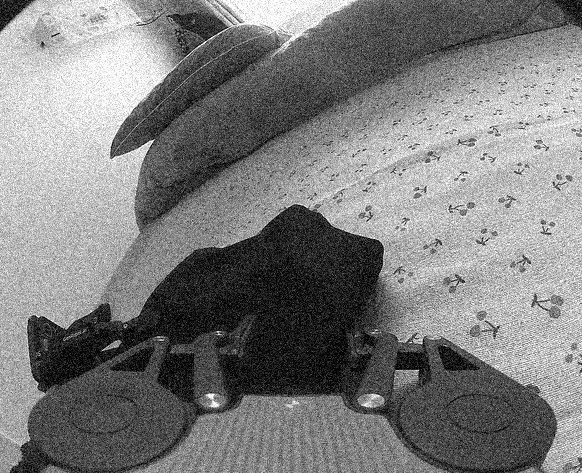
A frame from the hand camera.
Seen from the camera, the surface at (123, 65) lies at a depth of 138.7 centimeters.
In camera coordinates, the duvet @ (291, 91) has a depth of 47.9 centimeters.
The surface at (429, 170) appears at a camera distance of 19.3 centimeters.
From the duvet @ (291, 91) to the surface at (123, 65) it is 195.4 centimeters.
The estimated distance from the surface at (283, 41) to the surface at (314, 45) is 14.1 centimeters.
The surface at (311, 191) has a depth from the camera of 29.6 centimeters.
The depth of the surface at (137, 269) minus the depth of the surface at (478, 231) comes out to 46.7 centimeters.
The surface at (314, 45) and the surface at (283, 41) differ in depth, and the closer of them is the surface at (314, 45).
